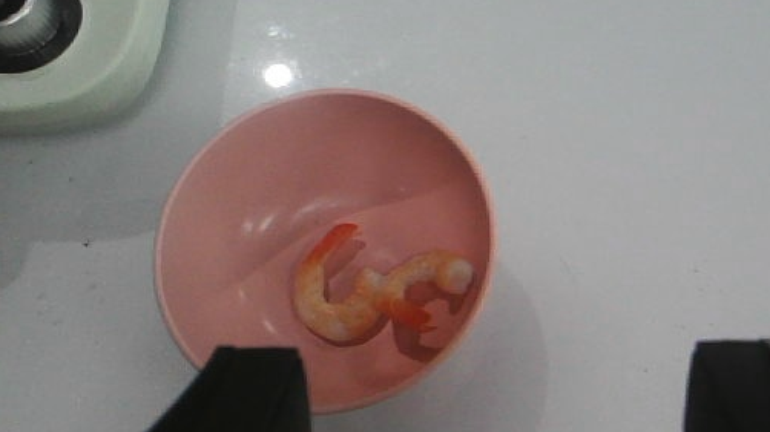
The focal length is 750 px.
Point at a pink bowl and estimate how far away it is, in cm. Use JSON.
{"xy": [313, 160], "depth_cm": 34.8}
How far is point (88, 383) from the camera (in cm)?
34.0
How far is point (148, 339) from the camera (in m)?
0.349
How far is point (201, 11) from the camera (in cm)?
41.2
